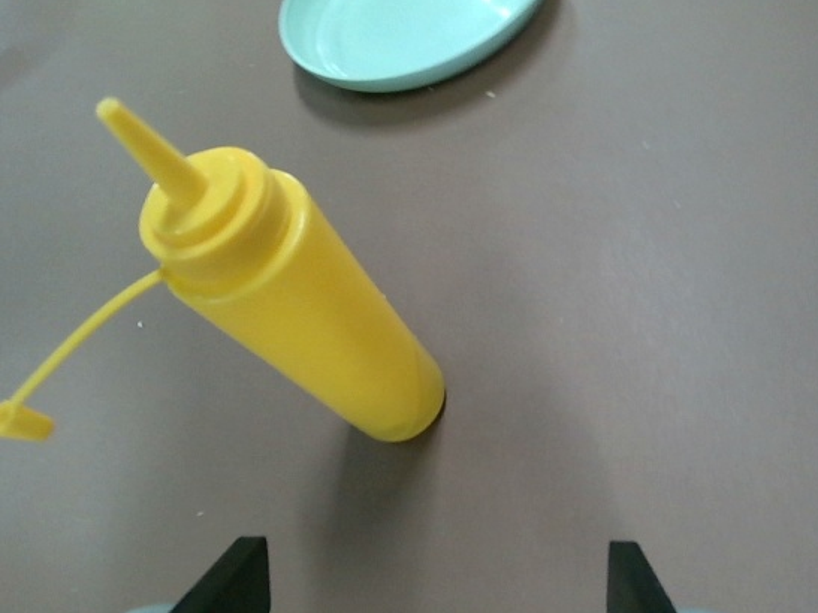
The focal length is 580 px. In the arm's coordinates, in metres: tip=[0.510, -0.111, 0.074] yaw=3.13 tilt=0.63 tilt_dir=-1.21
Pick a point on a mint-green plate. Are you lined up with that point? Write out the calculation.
Mint-green plate: pixel (403, 27)
Going straight down, the gripper lands at: (504, 575)
Error right in the image ≈ -0.059 m
Error up in the image ≈ 0.355 m
Image right, in the arm's axes = (cos(yaw), sin(yaw)) = (cos(3.13), sin(3.13)) = (-1.000, 0.012)
Image up, in the arm's axes = (-sin(yaw), cos(yaw)) = (-0.012, -1.000)
Move = error right × image right + error up × image up = -0.059 × (-1.000, 0.012) + 0.355 × (-0.012, -1.000) = (0.055, -0.356) m
New position = tip + move = (0.510, -0.111) + (0.055, -0.356) = (0.565, -0.467) m
Length of the move = √(0.055² + (-0.356)²) = 0.360 m
Lined up (within 0.02 m)? 0.360 ≥ 0.02, so no
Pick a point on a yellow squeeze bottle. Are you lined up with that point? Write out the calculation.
Yellow squeeze bottle: pixel (308, 314)
Going straight down, the gripper lands at: (504, 575)
Error right in the image ≈ -0.032 m
Error up in the image ≈ 0.065 m
Image right, in the arm's axes = (cos(yaw), sin(yaw)) = (cos(3.13), sin(3.13)) = (-1.000, 0.012)
Image up, in the arm's axes = (-sin(yaw), cos(yaw)) = (-0.012, -1.000)
Move = error right × image right + error up × image up = -0.032 × (-1.000, 0.012) + 0.065 × (-0.012, -1.000) = (0.031, -0.065) m
New position = tip + move = (0.510, -0.111) + (0.031, -0.065) = (0.541, -0.176) m
Length of the move = √(0.031² + (-0.065)²) = 0.072 m
Lined up (within 0.02 m)? 0.072 ≥ 0.02, so no
